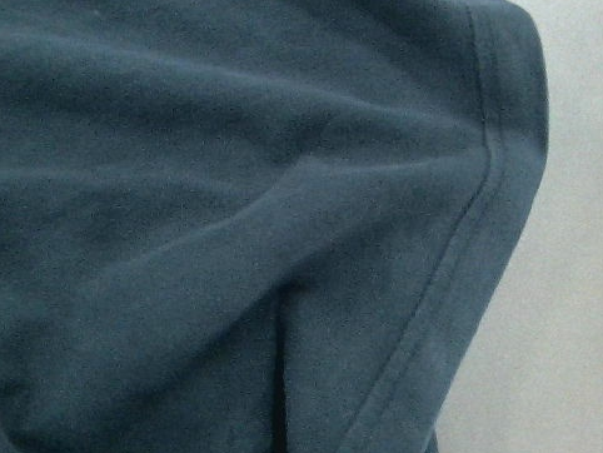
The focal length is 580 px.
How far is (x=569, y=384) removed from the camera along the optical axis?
20.9 centimetres

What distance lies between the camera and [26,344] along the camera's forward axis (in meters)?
0.185

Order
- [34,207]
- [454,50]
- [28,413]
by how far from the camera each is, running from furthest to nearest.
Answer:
[454,50] → [34,207] → [28,413]

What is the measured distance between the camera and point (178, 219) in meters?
0.204

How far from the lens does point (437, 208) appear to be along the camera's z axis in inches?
8.26

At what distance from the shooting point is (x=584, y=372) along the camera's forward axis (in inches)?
8.31

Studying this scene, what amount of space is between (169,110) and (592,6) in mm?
194

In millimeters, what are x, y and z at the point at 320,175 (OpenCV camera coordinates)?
(7, -18, 209)

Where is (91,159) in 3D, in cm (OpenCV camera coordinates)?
(-7.6, -2.4, 20.9)

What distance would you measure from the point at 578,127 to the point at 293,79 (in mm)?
121

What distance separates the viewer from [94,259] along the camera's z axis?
0.199 metres

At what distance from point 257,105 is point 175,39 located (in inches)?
1.77

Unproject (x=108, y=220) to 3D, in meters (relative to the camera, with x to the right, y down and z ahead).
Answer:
(-0.068, -0.002, 0.202)

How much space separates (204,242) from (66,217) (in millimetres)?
50

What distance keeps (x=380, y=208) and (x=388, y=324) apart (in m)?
0.041

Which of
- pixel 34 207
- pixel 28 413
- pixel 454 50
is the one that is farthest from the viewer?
pixel 454 50

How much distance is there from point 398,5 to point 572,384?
15.6 centimetres

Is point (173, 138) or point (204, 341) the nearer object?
point (204, 341)

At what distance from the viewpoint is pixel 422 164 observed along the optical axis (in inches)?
8.35

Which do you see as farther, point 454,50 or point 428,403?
point 454,50

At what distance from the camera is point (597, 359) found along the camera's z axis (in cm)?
21.3

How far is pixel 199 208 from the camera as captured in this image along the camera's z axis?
20.6 centimetres

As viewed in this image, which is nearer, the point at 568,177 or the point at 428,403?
the point at 428,403
